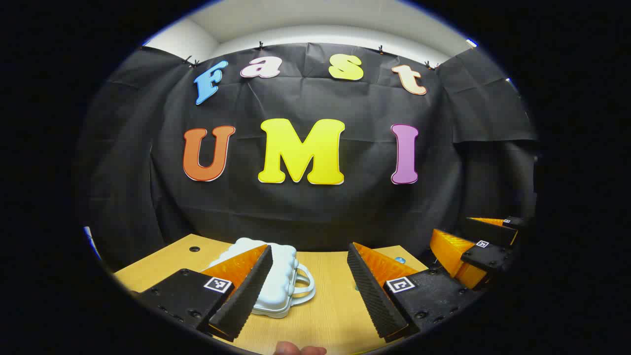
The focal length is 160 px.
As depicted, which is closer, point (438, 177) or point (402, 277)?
point (402, 277)

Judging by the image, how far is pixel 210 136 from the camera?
64.5 cm

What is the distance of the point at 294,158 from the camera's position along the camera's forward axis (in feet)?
2.19

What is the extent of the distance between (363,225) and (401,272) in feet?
2.19

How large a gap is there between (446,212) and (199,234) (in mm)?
1460

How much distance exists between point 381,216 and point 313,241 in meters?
0.35

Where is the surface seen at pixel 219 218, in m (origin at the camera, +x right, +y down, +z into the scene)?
(-0.458, 0.208, 0.653)

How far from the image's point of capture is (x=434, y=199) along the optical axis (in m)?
0.71

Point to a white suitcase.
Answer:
(281, 276)

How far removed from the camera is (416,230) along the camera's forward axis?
70.8 centimetres

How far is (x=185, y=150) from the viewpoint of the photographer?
63.2cm

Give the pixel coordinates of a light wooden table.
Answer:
(325, 305)

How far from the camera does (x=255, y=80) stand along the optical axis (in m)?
0.65

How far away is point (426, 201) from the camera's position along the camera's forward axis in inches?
27.88

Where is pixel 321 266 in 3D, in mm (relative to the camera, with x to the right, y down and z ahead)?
(32, 398, 563)

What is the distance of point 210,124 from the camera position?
64.3 centimetres

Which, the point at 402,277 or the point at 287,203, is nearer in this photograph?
the point at 402,277

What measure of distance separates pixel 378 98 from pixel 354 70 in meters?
0.25
